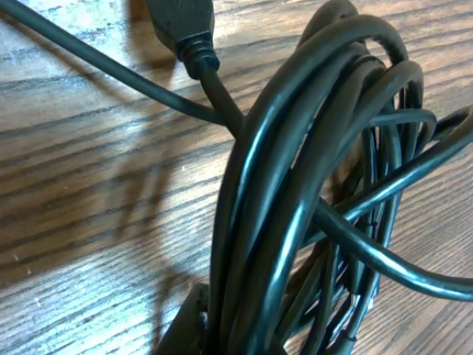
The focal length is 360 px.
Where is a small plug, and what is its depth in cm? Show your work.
Pixel: (178, 0)
Edges: (156, 33), (213, 13)
Apparent span = sqrt((213 - 156)^2 + (33 - 13)^2) = 60 px
True span: about 1.6 cm
Distance = focal length * true span / apparent span = 360 * 1.6 / 60 = 9.6 cm
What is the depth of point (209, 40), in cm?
9.4
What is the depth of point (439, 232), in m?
0.186
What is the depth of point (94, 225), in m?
0.109
